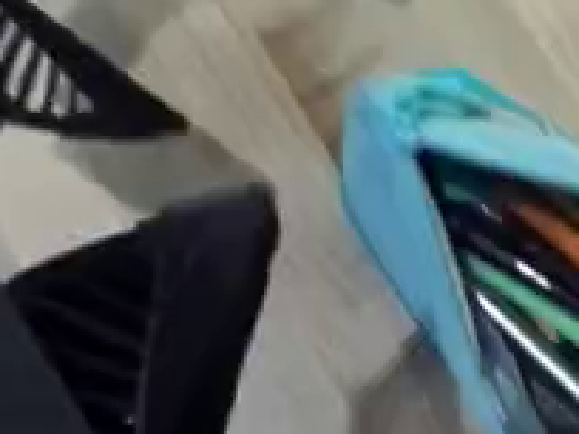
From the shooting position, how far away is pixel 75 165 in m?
0.484

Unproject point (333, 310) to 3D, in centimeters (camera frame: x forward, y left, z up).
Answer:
(45.0, -1.9, -4.0)

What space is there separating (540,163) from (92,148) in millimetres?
221

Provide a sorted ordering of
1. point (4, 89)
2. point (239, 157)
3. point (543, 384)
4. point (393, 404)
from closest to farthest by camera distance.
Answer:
point (4, 89) → point (543, 384) → point (393, 404) → point (239, 157)

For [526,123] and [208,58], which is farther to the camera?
[208,58]

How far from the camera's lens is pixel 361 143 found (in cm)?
39.1

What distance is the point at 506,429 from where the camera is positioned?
0.344 metres

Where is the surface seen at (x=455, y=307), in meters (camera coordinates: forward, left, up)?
(0.347, -0.055, -0.031)

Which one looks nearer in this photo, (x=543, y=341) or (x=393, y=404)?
(x=543, y=341)

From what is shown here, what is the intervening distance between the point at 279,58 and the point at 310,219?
7.6cm

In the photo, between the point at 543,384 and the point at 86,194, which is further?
the point at 86,194

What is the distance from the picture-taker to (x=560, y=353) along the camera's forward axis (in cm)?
39.3

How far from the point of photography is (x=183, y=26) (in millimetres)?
487

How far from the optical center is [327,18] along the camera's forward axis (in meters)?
0.474

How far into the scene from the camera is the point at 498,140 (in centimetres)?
35.2

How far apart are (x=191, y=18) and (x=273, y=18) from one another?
0.123ft

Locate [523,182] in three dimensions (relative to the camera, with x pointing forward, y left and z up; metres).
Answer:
(0.407, -0.093, 0.013)

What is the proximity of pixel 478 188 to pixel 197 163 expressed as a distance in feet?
0.428

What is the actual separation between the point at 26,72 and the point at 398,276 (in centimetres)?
15.7

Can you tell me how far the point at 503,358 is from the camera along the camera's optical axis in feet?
1.256

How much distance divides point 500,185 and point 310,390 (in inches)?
4.62

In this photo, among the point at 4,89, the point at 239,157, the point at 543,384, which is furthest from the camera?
the point at 239,157

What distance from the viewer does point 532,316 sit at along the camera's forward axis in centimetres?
39.9
